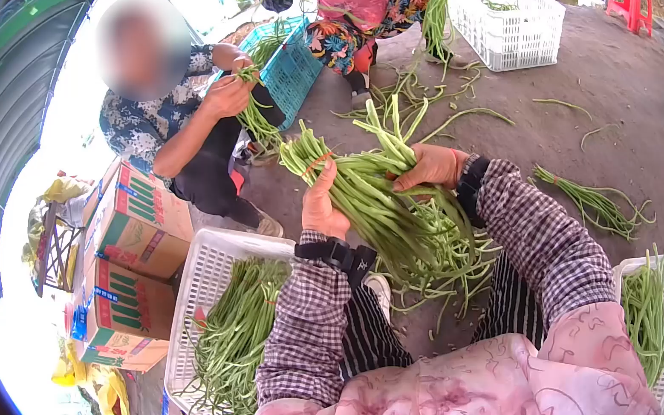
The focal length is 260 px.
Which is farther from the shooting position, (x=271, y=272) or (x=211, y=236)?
(x=211, y=236)

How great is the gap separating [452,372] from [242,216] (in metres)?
0.765

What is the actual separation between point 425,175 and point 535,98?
872 mm

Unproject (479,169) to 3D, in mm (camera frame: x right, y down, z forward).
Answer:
(191, -47, 300)

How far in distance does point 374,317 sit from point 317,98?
42.38 inches

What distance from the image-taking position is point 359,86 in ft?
3.470

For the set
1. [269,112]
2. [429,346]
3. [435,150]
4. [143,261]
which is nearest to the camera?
[435,150]

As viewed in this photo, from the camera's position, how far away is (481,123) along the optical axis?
798 millimetres

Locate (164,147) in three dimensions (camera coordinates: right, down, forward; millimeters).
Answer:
(-465, -153, 599)

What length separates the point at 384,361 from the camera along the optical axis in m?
0.362

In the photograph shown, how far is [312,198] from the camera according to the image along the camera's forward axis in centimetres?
34.9

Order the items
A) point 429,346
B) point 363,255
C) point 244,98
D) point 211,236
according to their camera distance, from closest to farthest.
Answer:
1. point 363,255
2. point 244,98
3. point 429,346
4. point 211,236

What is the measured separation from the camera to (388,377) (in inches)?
12.23

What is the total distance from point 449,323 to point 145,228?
1.205m

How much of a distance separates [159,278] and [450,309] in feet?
4.202

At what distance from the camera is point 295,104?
121.0cm

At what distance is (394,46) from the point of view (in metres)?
1.153

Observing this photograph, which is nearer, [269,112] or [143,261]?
[269,112]

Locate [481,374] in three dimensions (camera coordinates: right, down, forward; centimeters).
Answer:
(16.7, 20.0, 22.2)

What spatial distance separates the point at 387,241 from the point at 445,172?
0.133 m

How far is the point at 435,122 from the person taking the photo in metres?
0.892

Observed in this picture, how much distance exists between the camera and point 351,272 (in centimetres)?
36.2

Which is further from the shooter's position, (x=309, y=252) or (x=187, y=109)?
(x=187, y=109)
